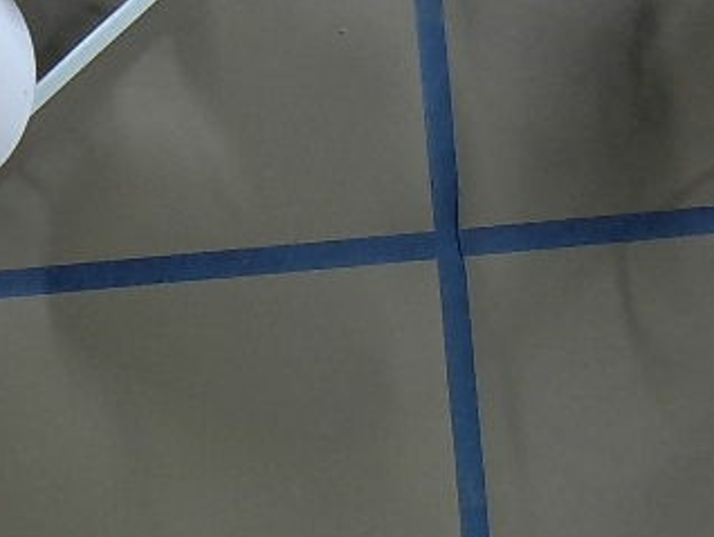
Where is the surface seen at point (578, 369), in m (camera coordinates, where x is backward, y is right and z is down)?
(-0.373, 0.079, 0.036)

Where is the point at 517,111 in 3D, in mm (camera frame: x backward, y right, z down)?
(-382, 57, -55)

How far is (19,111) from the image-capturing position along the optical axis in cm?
28.8

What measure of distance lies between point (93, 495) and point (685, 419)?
21.4 centimetres

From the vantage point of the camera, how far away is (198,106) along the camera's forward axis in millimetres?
381

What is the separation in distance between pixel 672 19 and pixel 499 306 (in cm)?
11.9

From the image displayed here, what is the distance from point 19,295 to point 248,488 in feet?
0.35

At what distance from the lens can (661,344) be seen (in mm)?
374

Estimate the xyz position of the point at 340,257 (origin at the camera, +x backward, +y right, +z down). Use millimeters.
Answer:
(-376, -6, -4)

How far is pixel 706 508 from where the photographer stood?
0.37 meters

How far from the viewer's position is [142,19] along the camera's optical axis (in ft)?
1.26

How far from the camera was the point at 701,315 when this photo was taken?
37.6 cm

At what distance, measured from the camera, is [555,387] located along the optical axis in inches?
14.66

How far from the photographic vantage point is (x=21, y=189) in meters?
0.38

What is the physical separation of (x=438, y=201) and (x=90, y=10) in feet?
0.46

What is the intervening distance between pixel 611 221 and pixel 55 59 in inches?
8.14

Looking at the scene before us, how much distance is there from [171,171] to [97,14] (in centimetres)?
6.2

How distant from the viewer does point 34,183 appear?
377 millimetres
